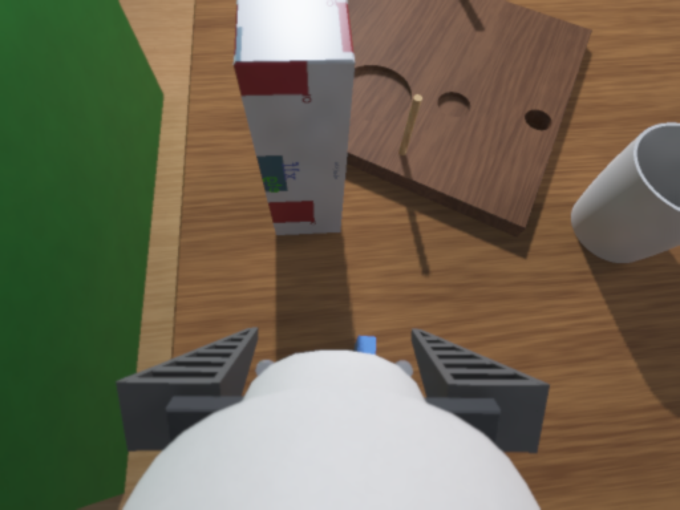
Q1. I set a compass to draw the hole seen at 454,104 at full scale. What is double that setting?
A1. Approx. 0.9 in

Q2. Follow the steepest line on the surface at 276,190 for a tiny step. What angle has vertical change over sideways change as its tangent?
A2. Approx. 90 degrees

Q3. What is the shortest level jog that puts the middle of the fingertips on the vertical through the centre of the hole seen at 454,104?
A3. Approx. 7.2 in

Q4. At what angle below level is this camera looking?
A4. Approx. 66 degrees

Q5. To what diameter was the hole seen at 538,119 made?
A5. Approx. 0.7 in

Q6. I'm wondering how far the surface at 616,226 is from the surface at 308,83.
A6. Approx. 7.0 in

